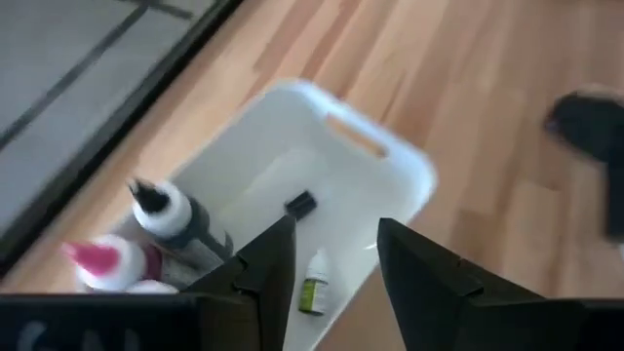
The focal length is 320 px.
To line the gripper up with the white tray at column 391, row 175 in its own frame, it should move 4.8 cm to the right and 2.5 cm down.
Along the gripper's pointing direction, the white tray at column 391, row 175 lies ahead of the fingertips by 13.2 cm.
